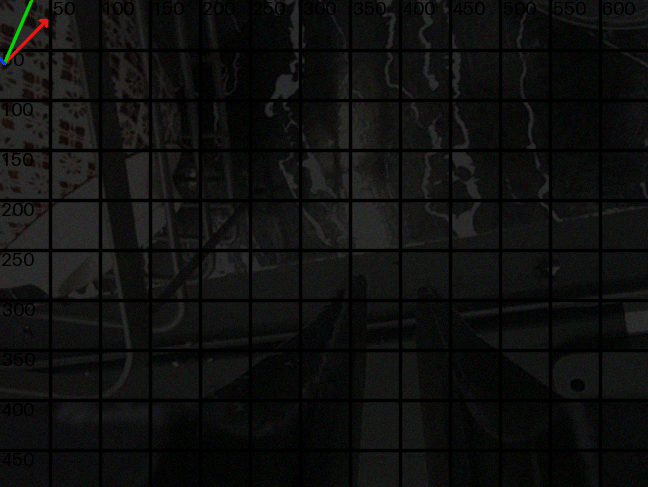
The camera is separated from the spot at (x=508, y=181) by 0.236 meters.
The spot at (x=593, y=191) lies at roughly 0.225 meters from the camera.
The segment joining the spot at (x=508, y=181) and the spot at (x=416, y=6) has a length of 0.078 meters.
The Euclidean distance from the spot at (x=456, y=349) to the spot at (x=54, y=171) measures 0.129 meters.
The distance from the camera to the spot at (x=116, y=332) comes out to 0.343 meters.
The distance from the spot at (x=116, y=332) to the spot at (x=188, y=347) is 0.044 meters.
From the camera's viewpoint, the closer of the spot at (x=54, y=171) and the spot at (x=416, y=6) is the spot at (x=54, y=171).
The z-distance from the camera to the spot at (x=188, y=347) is 0.329 meters.
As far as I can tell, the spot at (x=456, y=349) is 0.100 meters from the camera.
